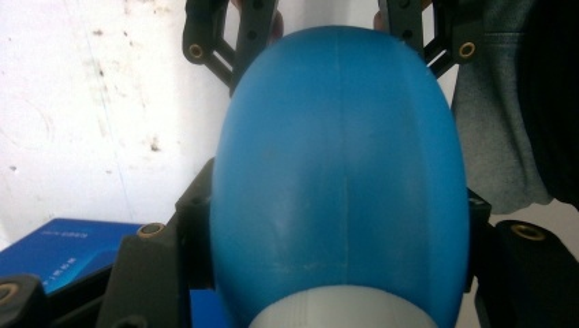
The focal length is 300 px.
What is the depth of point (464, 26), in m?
0.09
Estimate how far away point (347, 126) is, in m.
0.06
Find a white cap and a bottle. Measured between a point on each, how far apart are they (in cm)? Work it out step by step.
White cap: at (342, 309), depth ≈ 5.4 cm
Bottle: at (337, 170), depth ≈ 6.3 cm
Gap across the image ≈ 2.5 cm
Depth gap = 6.3 − 5.4 = 0.9 cm
Straight-line distance = √(gap across the image² + depth gap²) = √(2.5² + 0.9²) = 2.7 cm
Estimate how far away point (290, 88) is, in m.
0.07
